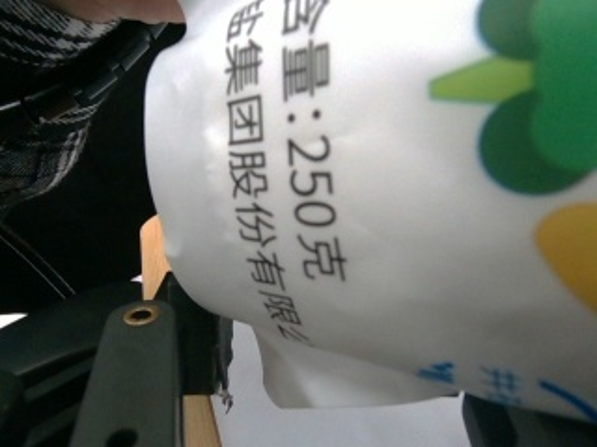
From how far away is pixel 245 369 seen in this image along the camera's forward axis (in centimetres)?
20.3

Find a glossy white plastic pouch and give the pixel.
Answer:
(433,231)

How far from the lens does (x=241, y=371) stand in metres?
0.203

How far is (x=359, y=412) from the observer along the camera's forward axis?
16.8 centimetres

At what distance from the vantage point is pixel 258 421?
176 millimetres

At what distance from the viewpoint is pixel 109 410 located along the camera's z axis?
5.5cm

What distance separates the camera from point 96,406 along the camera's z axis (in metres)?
0.056

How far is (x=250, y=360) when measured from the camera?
0.207 metres

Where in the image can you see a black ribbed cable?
(13,107)

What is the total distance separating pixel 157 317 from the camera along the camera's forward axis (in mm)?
76
